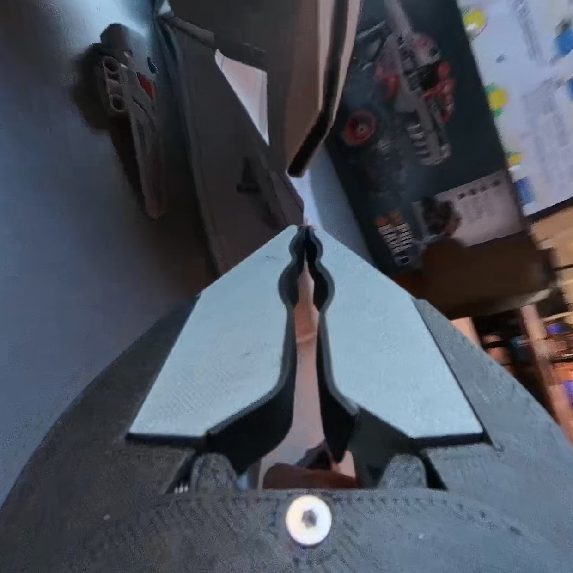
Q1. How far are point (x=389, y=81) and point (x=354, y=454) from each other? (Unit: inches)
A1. About 12.3 inches.

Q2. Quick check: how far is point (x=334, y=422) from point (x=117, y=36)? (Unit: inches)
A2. About 7.2 inches.

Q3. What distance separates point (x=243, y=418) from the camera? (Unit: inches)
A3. About 2.7 inches.

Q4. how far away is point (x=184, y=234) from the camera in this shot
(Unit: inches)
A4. About 7.3 inches.

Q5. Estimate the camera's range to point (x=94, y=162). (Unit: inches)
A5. About 6.1 inches.

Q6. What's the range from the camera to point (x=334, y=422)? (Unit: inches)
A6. About 3.0 inches.

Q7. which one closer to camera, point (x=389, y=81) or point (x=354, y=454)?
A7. Point (x=354, y=454).

